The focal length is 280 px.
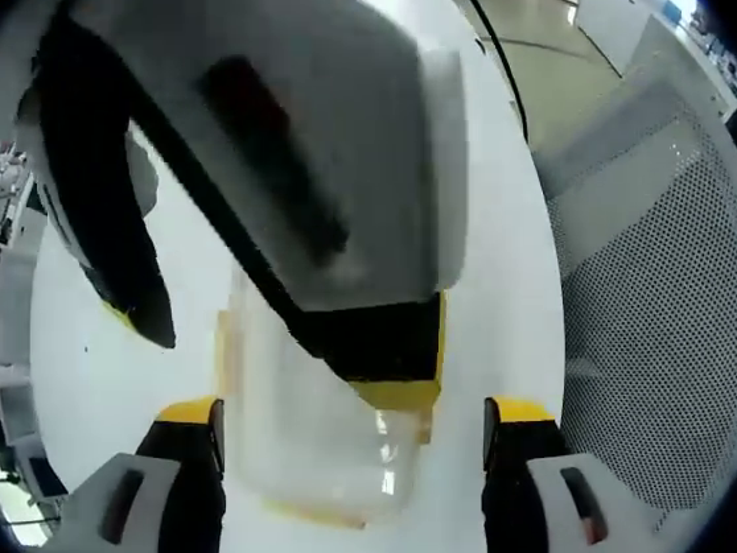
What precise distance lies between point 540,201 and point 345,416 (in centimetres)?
23.4

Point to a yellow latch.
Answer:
(316, 515)

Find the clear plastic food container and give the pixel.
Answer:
[329, 446]

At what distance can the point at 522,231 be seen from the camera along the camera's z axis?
19.6 centimetres

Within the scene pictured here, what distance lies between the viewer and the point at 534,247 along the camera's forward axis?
192 millimetres

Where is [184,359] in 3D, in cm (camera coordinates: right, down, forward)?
(-18.0, 8.2, 22.2)

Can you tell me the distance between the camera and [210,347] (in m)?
0.219

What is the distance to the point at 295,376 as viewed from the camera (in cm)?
20.2

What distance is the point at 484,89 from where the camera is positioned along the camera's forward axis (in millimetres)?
231

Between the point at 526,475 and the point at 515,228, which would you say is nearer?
the point at 526,475

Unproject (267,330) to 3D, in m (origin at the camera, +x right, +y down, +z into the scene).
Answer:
(-0.081, 0.044, 0.213)

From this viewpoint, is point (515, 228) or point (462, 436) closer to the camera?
point (462, 436)

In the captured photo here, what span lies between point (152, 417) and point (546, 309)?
40.8 cm

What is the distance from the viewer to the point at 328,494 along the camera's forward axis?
0.176 meters

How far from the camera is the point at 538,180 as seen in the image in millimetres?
203

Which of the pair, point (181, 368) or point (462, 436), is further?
point (181, 368)

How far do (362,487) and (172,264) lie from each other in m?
0.281

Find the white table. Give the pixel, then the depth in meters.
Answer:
[507,255], 0.194 meters

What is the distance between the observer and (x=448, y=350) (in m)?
0.188

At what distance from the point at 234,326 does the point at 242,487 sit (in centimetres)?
15.9
